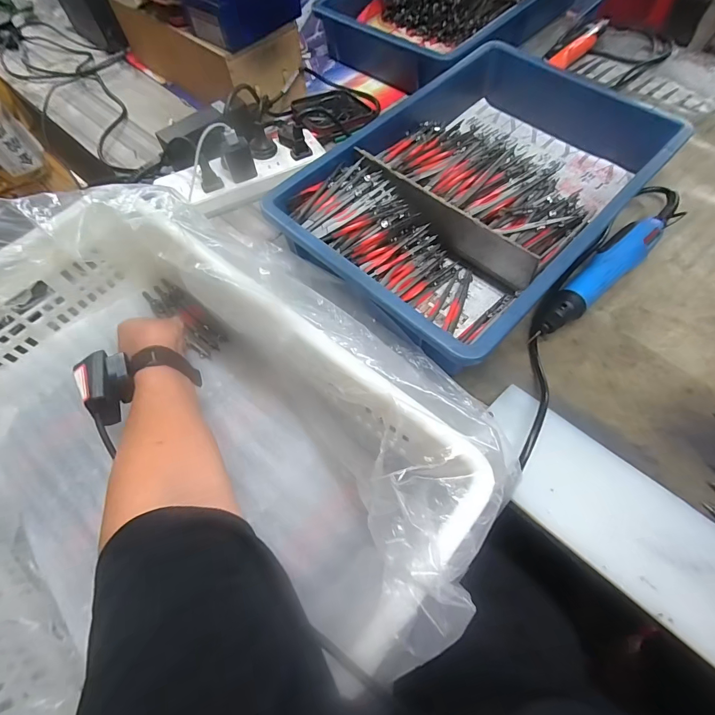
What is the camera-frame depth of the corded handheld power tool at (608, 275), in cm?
41.8
